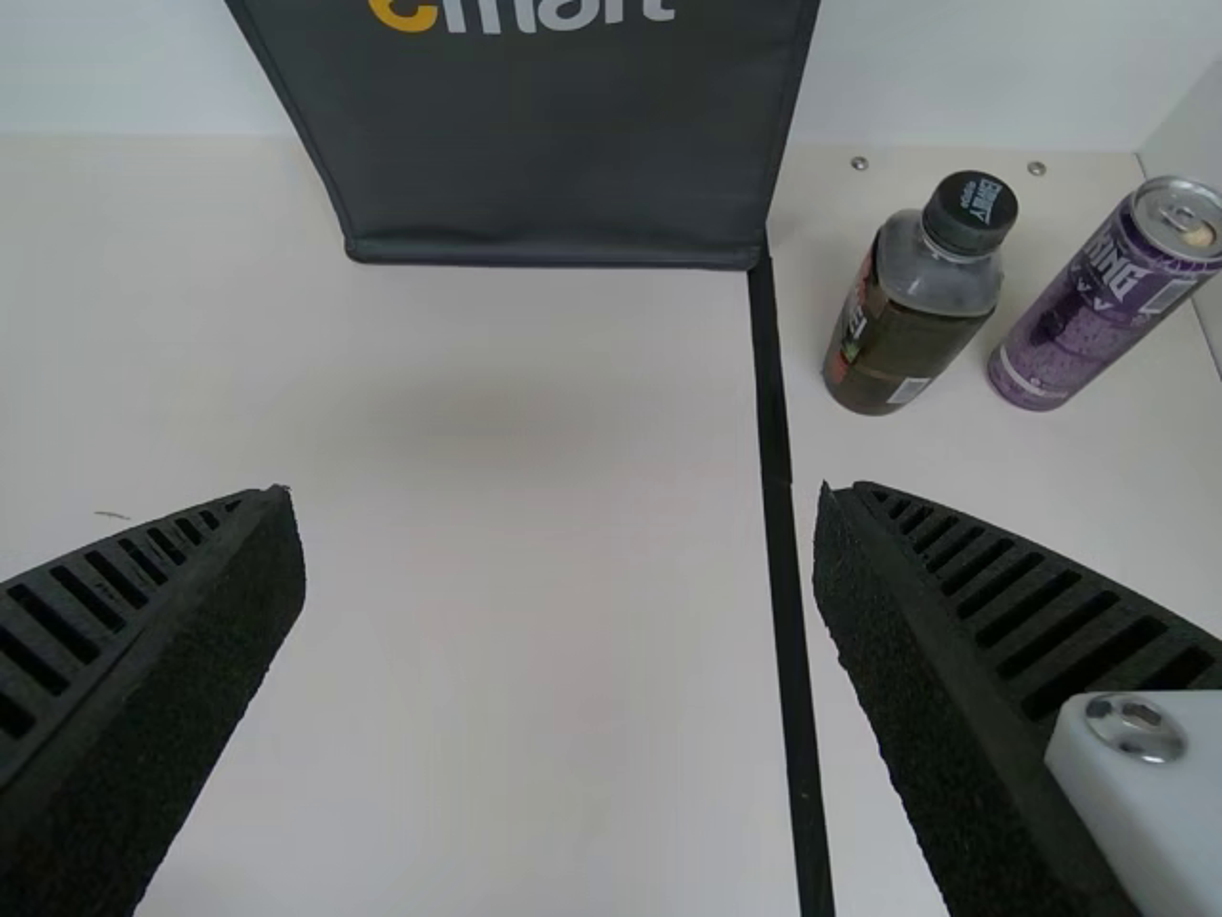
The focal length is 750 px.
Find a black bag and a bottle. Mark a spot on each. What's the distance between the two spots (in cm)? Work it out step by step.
Black bag: pixel (478, 132), depth ≈ 44.6 cm
Bottle: pixel (927, 287), depth ≈ 38.3 cm
Offset across the image ≈ 26.4 cm
Depth offset = 44.6 - 38.3 = 6.3 cm
Total distance = √(offset across the image² + depth offset²) = √(26.4² + 6.3²) = 27.1 cm
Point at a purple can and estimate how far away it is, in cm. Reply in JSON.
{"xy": [1156, 249], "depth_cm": 36.7}
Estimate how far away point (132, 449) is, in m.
0.47
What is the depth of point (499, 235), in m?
0.53
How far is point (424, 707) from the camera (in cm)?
41.2
